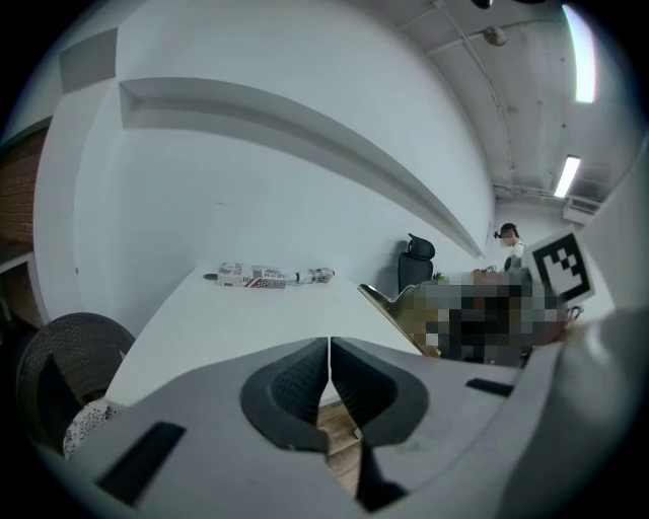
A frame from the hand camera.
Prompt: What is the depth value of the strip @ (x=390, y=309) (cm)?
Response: Approximately 21.7 cm

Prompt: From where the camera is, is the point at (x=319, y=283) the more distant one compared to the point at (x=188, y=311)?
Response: Yep

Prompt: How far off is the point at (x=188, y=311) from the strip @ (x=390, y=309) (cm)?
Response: Approximately 44.9 cm

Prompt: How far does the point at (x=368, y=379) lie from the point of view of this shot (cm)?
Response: Approximately 6.6 cm

